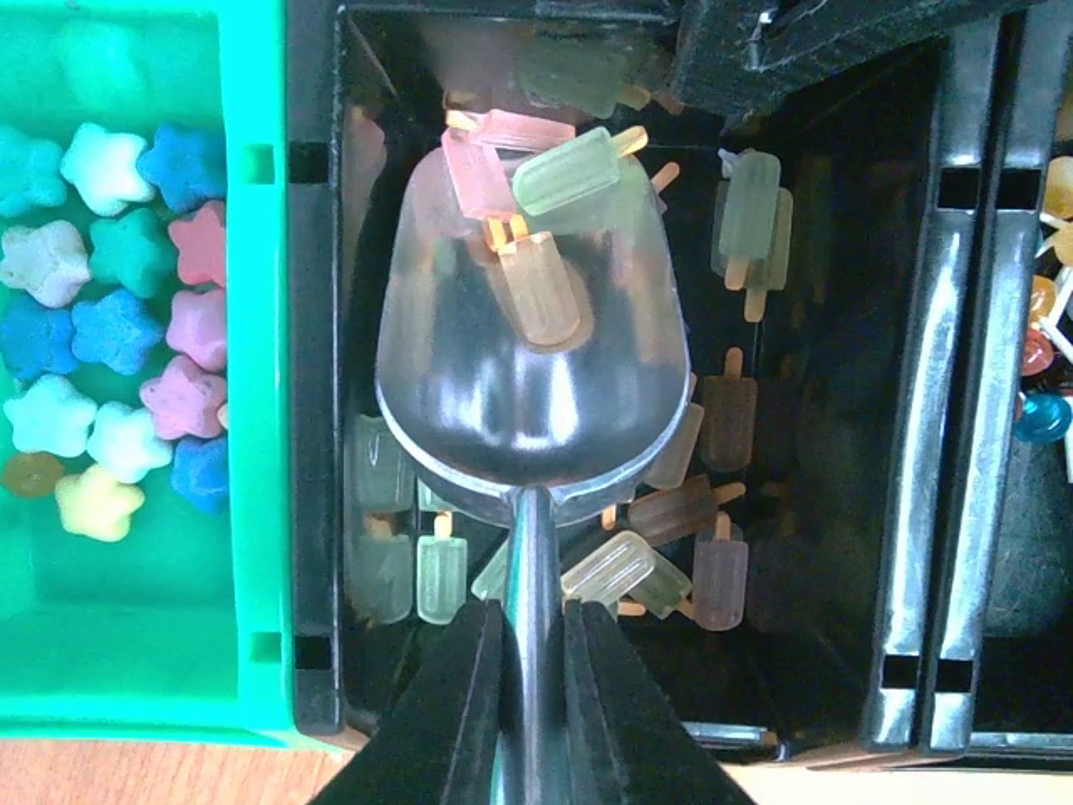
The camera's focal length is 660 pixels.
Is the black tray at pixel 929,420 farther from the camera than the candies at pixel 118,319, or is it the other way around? The candies.
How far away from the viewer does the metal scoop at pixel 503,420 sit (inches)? 4.6 in.
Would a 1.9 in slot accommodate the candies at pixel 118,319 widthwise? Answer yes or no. Yes.
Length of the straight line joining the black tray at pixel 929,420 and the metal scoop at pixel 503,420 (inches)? 3.0 in.
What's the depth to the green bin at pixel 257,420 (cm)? 11.5 cm.
